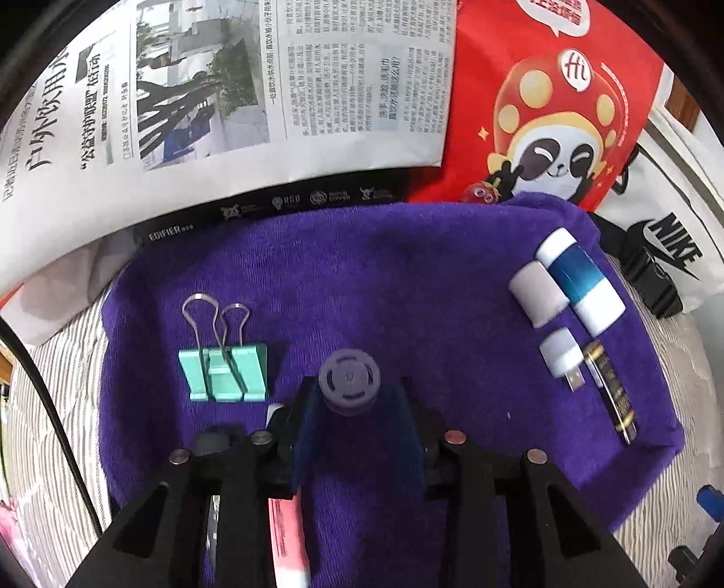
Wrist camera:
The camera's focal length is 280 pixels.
How far is the small grey round cap @ (350,382) from where the picture was taken?
Options: 11.5 cm | 21.0 cm | 38.5 cm | 70.3 cm
11.5 cm
From where the camera stands, is the purple towel @ (407,281) or the spot at pixel (431,87) closer?
Options: the purple towel @ (407,281) | the spot at pixel (431,87)
the spot at pixel (431,87)
Given the spot at pixel (310,110) and the spot at pixel (550,158), return the one farther from the camera.
Options: the spot at pixel (310,110) | the spot at pixel (550,158)
the spot at pixel (550,158)
What's the distance from my viewpoint to the spot at pixel (450,104)?
Options: 7.4 cm | 11.8 cm
11.8 cm
Estimate how far from the lens the spot at pixel (373,318) is.
Options: 7.7 cm | 14.9 cm
14.9 cm
